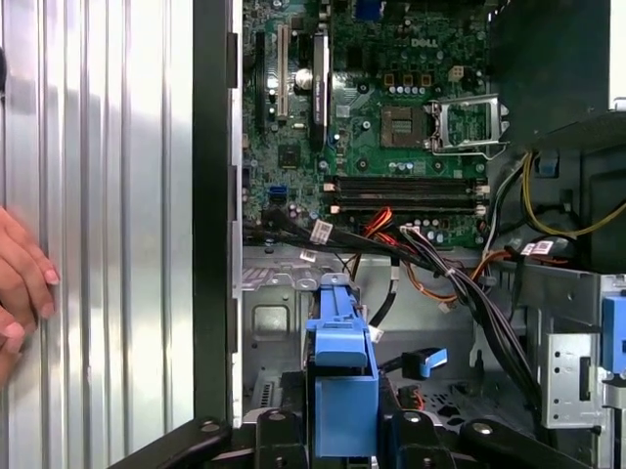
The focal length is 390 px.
The surface at <273, 357> sits 0.389 meters from the camera.
Relative to the camera, the surface at <489, 357> sits at a depth of 0.345 meters.
Measured point to point, the surface at <308, 140> and the surface at <273, 357> are 0.217 meters apart.
Along the camera's viewing axis, the surface at <489, 408> is 0.362 meters out.
